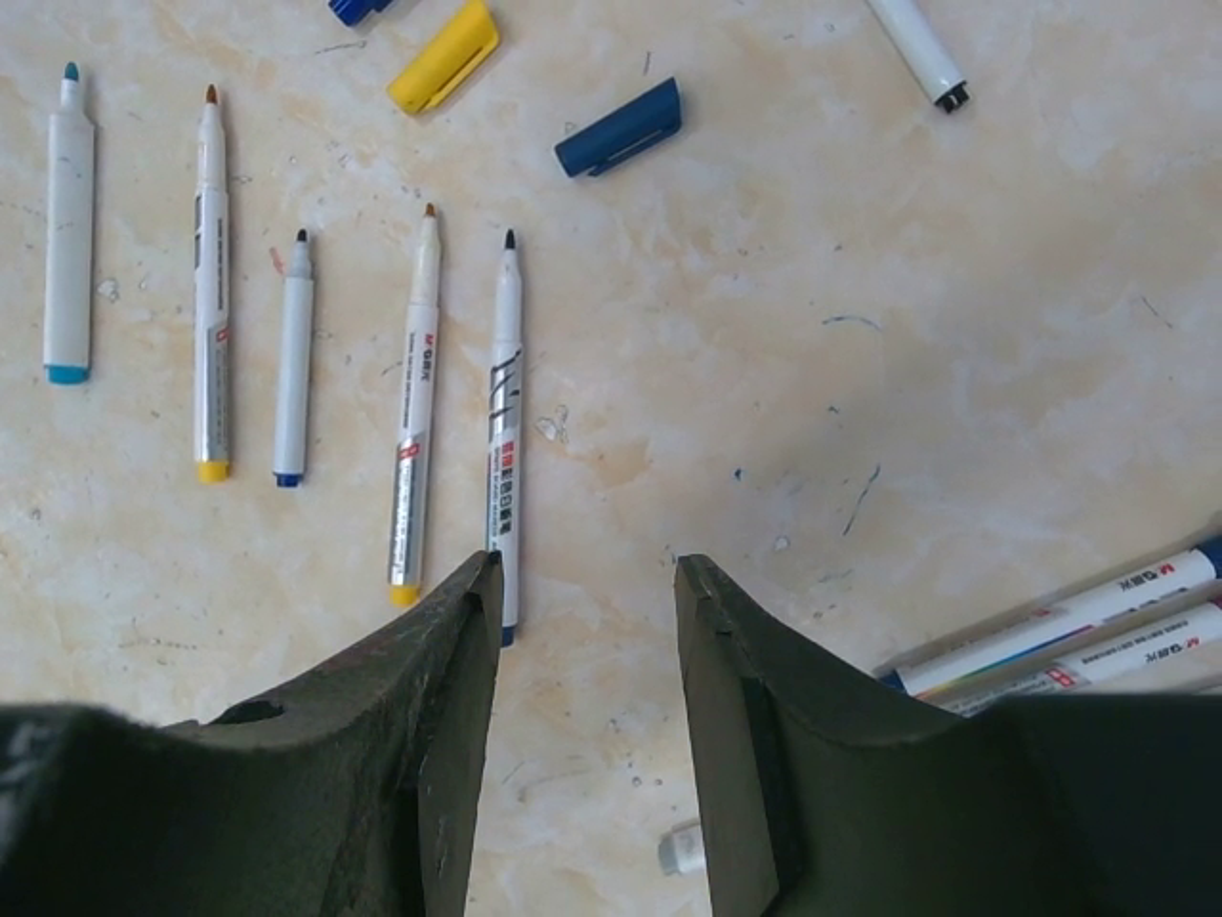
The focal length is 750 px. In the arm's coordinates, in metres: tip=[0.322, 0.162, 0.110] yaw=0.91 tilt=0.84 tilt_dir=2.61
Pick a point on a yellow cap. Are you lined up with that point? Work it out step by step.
Yellow cap: at (468, 37)
Where the gripper would land, going straight down: (636, 514)
Gap right in the image ≈ -0.053 m
Gap up in the image ≈ 0.150 m
Image right, in the arm's axes = (cos(yaw), sin(yaw)) = (cos(0.91), sin(0.91)) = (0.614, 0.790)
Image up, in the arm's axes = (-sin(yaw), cos(yaw)) = (-0.790, 0.614)
Move = gap right × image right + gap up × image up = -0.053 × (0.614, 0.790) + 0.150 × (-0.790, 0.614) = (-0.151, 0.050) m
New position = tip + move = (0.322, 0.162) + (-0.151, 0.050) = (0.171, 0.212) m
Distance to move = √((-0.151)² + 0.050²) = 0.159 m
Lined up (within 0.02 m)? 0.159 ≥ 0.02, so no
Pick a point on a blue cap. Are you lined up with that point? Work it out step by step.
Blue cap: at (652, 119)
Where the gripper would land, going straight down: (636, 514)
Gap right in the image ≈ 0.005 m
Gap up in the image ≈ 0.121 m
Image right, in the arm's axes = (cos(yaw), sin(yaw)) = (cos(0.91), sin(0.91)) = (0.614, 0.790)
Image up, in the arm's axes = (-sin(yaw), cos(yaw)) = (-0.790, 0.614)
Move = gap right × image right + gap up × image up = 0.005 × (0.614, 0.790) + 0.121 × (-0.790, 0.614) = (-0.093, 0.078) m
New position = tip + move = (0.322, 0.162) + (-0.093, 0.078) = (0.229, 0.240) m
Distance to move = √((-0.093)² + 0.078²) = 0.121 m
Lined up (within 0.02 m)? 0.121 ≥ 0.02, so no
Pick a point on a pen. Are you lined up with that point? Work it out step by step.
Pen: at (422, 306)
Where the gripper would land, going straight down: (636, 514)
Gap right in the image ≈ -0.070 m
Gap up in the image ≈ 0.067 m
Image right, in the arm's axes = (cos(yaw), sin(yaw)) = (cos(0.91), sin(0.91)) = (0.614, 0.790)
Image up, in the arm's axes = (-sin(yaw), cos(yaw)) = (-0.790, 0.614)
Move = gap right × image right + gap up × image up = -0.070 × (0.614, 0.790) + 0.067 × (-0.790, 0.614) = (-0.096, -0.014) m
New position = tip + move = (0.322, 0.162) + (-0.096, -0.014) = (0.226, 0.148) m
Distance to move = √((-0.096)² + (-0.014)²) = 0.097 m
Lined up (within 0.02 m)? 0.097 ≥ 0.02, so no
